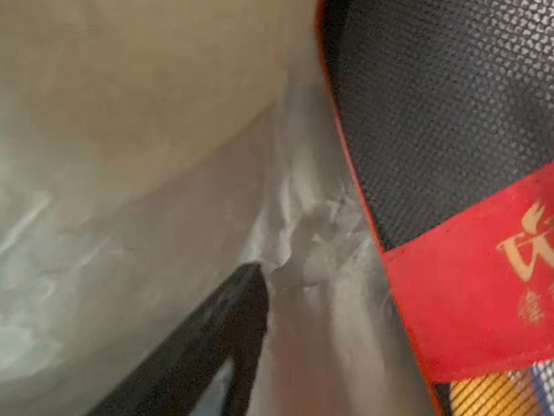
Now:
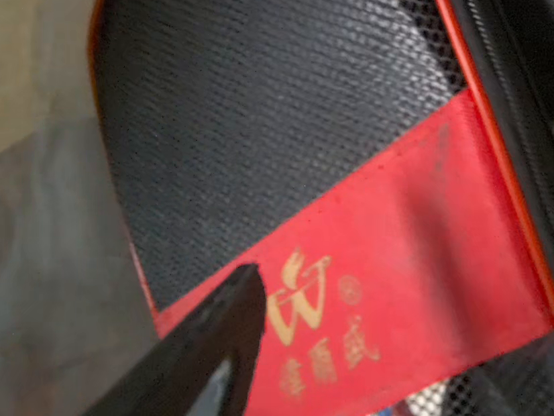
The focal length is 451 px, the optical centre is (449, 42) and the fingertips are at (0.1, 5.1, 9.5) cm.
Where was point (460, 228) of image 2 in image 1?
out of view
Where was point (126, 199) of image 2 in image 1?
[357, 152]
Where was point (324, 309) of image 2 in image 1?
out of view
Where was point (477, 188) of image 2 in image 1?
out of view
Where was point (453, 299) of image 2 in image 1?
out of view
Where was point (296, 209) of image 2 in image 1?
[538, 166]
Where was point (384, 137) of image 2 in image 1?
out of view
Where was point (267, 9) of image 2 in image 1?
out of view
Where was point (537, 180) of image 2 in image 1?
out of view
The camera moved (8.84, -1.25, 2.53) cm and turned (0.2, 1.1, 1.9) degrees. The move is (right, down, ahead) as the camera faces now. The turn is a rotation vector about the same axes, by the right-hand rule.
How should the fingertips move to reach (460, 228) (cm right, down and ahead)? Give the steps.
Same point in image 1: out of view, so can't triangulate
Depth: about 13.0 cm
Right of the camera: about 0.3 cm
Down from the camera: about 5.0 cm
Offset = (right, down, depth) - fingertips = (0.3, 5.0, 13.0) - (0.1, 5.1, 9.5) = (0.2, -0.1, 3.5) cm
Is that point where the fingertips would close? no
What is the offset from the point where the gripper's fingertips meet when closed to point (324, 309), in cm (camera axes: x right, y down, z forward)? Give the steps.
Same point in image 1: out of view, so can't triangulate
Depth: about 14.7 cm
Right of the camera: about -4.1 cm
Down from the camera: about 8.1 cm
Offset = (right, down, depth) - fingertips = (-4.1, 8.1, 14.7) - (0.1, 5.1, 9.5) = (-4.2, 3.0, 5.2) cm
Is that point where the fingertips would close? no
